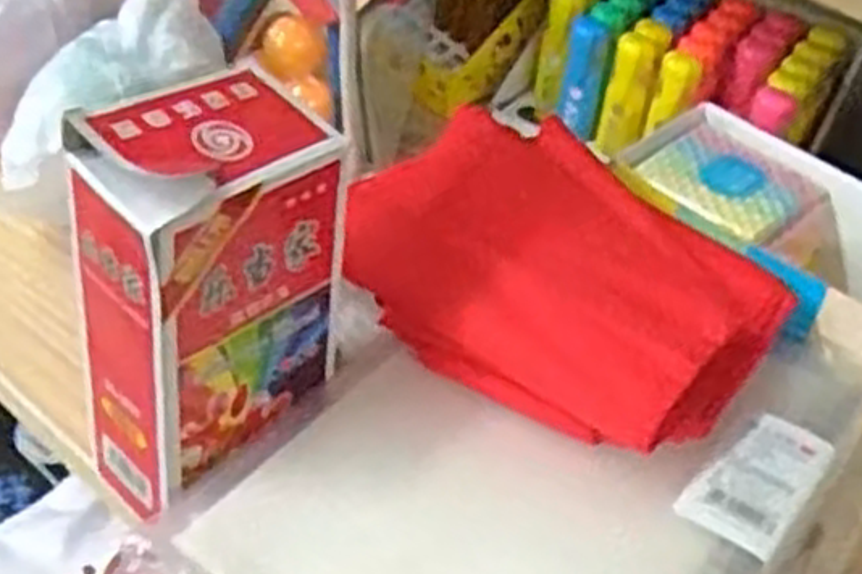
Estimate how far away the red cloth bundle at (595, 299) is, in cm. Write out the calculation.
Edges: (362, 177), (709, 427)
True span: about 20.6 cm
Span in pixels = sqrt((709 - 362)^2 + (427 - 177)^2) = 428 px
Focal length: about 1170 px
Depth = focal length * true span / span in pixels = 1170 * 20.6 / 428 = 56.3 cm
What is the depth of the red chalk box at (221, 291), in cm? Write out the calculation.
Edges: (119, 103), (160, 510)
True span: about 17.1 cm
Span in pixels = sqrt((160 - 119)^2 + (510 - 103)^2) = 409 px
Depth = focal length * true span / span in pixels = 1170 * 17.1 / 409 = 48.9 cm
